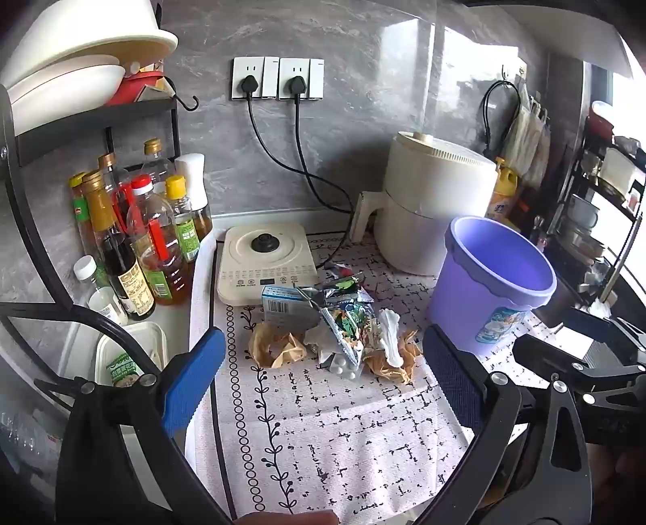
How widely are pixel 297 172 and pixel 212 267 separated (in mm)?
256

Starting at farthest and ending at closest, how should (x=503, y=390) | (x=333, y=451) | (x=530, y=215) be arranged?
(x=530, y=215)
(x=333, y=451)
(x=503, y=390)

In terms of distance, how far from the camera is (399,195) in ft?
1.400

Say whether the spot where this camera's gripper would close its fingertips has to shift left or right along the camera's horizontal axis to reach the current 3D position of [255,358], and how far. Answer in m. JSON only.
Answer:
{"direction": "left", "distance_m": 0.083}

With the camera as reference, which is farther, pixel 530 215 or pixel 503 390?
pixel 530 215

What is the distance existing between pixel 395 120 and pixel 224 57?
1.285 feet

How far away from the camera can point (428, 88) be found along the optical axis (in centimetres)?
44.9

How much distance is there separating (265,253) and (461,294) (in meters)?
0.342

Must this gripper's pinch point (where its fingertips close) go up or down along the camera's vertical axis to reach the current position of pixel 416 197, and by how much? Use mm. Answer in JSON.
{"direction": "up", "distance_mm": 139}

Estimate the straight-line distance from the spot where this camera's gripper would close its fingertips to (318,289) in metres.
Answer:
0.189

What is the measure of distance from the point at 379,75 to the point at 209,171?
415 mm

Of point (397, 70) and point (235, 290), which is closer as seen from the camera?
point (235, 290)

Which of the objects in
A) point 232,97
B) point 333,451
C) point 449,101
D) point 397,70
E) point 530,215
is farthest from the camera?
point 530,215

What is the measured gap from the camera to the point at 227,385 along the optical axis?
278 millimetres

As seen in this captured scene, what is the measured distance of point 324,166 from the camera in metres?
0.522

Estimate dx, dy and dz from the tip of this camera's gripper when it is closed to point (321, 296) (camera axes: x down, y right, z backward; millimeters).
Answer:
(12, 0, -178)

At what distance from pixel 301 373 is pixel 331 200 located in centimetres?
39.9

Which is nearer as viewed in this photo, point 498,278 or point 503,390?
point 503,390

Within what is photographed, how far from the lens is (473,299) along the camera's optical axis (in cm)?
27.9

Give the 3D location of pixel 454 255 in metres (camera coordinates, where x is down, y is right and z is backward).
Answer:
(-0.005, 0.169, -0.288)

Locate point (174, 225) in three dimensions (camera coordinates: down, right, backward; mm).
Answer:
(-53, -233, -340)

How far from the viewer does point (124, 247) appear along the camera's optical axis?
0.275 m

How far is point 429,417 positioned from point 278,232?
443 millimetres

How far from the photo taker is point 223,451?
20.4 cm

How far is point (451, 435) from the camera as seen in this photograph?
0.752 ft

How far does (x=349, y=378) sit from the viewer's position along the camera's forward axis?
300 millimetres

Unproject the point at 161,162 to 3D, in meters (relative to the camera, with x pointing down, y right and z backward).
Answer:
(-0.184, -0.305, -0.374)
